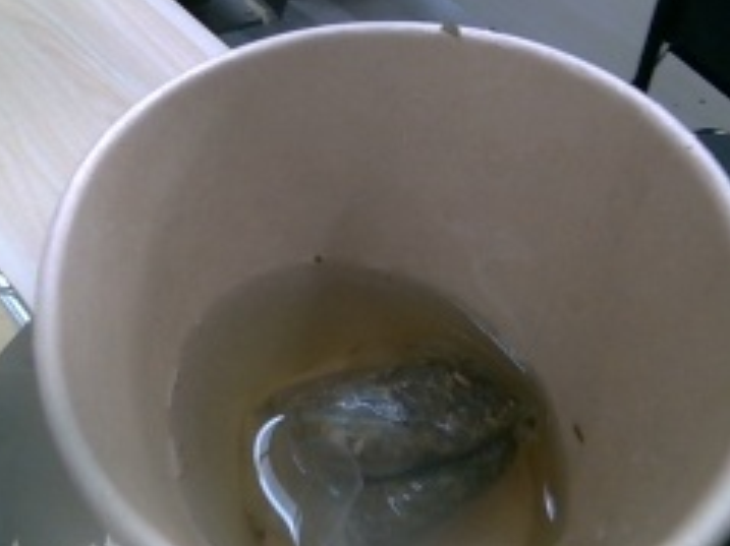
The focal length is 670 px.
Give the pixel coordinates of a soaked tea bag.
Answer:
(392,443)

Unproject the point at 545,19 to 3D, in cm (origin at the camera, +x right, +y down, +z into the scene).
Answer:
(39.6, -56.5, 149.1)

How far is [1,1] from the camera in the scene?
0.423 meters

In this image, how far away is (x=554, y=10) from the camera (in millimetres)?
1468

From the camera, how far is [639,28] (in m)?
1.373

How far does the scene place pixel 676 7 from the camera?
78.4 centimetres

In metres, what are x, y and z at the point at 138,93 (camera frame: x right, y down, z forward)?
(-0.142, -0.113, 0.400)

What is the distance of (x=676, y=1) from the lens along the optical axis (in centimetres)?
77.7

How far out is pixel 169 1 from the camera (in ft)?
1.572

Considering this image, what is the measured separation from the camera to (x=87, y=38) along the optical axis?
0.423 meters

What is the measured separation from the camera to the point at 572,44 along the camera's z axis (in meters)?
1.480

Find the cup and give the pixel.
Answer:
(413, 306)
